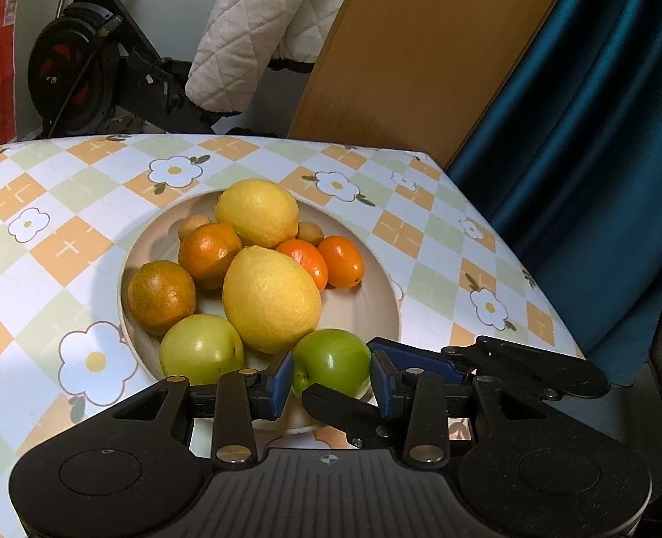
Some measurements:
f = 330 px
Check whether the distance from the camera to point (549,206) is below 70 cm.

Yes

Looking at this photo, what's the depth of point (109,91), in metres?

Approx. 0.753 m

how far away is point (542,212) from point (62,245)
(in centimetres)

Approx. 70.5 cm

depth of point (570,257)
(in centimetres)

Approx. 39.8 cm

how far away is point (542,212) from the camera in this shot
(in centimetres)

Approx. 52.8 cm

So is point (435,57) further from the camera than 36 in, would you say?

No

